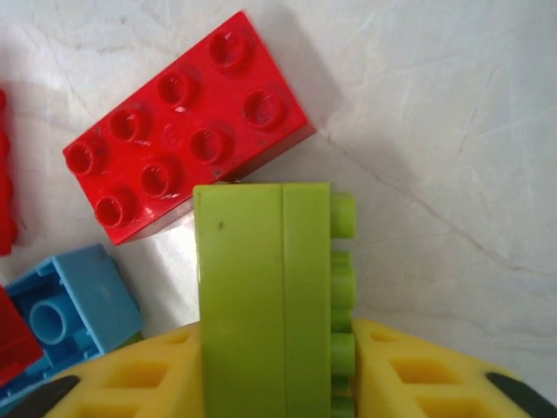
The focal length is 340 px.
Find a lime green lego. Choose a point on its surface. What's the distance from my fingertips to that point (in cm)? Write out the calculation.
Where the fingertips would meet: at (279, 339), depth ≈ 9.3 cm
Lime green lego: at (238, 217), depth ≈ 7.2 cm
Forward = object depth - fingertip depth = 7.2 - 9.3 = -2.1 cm
Right of the fingertips ≈ -0.9 cm
Down from the fingertips ≈ -3.4 cm
Distance = √(forward² + right² + down²) = √((-2.1)² + (-0.9)² + (-3.4)²) = 4.1 cm
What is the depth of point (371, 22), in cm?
9.1
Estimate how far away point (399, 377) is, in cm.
6.3
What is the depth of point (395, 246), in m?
0.096
